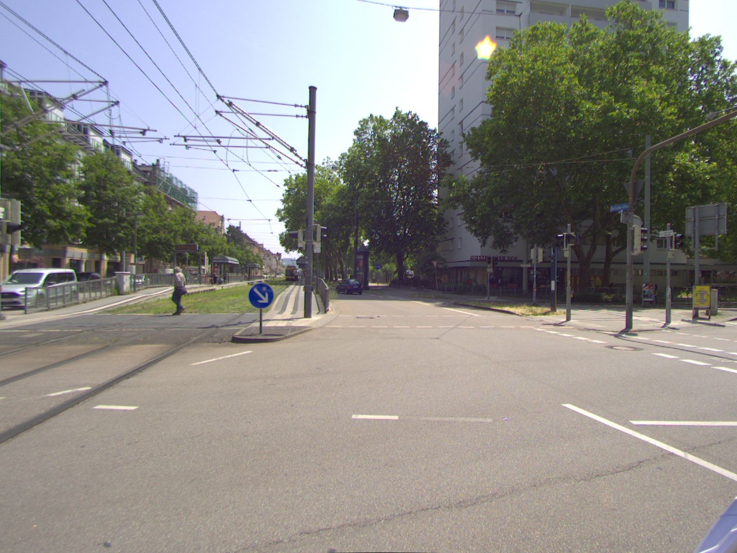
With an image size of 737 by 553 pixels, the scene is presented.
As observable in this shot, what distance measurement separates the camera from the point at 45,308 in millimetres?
18266

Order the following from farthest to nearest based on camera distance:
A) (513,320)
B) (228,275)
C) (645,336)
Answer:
(228,275)
(513,320)
(645,336)

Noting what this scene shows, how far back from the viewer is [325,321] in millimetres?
14888

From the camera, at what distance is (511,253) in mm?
49586

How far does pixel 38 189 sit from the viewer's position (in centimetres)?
3109

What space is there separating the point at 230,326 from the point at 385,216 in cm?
4358

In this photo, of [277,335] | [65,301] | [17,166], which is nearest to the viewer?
[277,335]

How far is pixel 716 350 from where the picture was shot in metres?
9.56

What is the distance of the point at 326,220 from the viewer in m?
58.1

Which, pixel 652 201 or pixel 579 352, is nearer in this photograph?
pixel 579 352

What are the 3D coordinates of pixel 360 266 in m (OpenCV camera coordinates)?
(-0.82, -1.07, 51.84)

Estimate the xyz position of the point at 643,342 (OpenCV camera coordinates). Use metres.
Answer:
(6.45, 1.49, 10.54)

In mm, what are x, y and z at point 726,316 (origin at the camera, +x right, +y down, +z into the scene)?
(14138, 1507, 17641)

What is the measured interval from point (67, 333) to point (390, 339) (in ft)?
26.4

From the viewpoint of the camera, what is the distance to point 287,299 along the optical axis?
23.4 meters

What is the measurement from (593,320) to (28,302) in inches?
914

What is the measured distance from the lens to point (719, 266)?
4943 cm

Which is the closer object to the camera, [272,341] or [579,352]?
[579,352]

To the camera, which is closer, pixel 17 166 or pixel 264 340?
pixel 264 340

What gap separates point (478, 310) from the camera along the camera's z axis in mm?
20889

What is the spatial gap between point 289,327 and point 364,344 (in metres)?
3.15

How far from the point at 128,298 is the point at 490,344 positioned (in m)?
19.5

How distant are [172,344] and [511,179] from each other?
28.3 m
